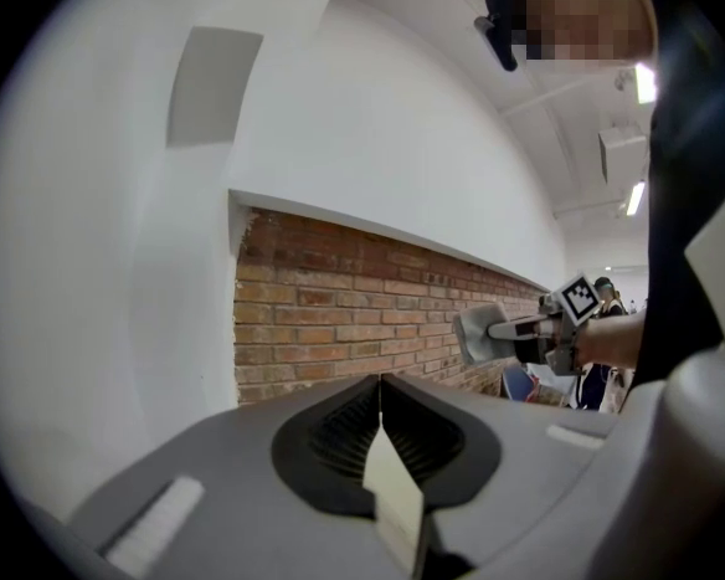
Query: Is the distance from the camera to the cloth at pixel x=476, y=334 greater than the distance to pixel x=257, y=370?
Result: Nope
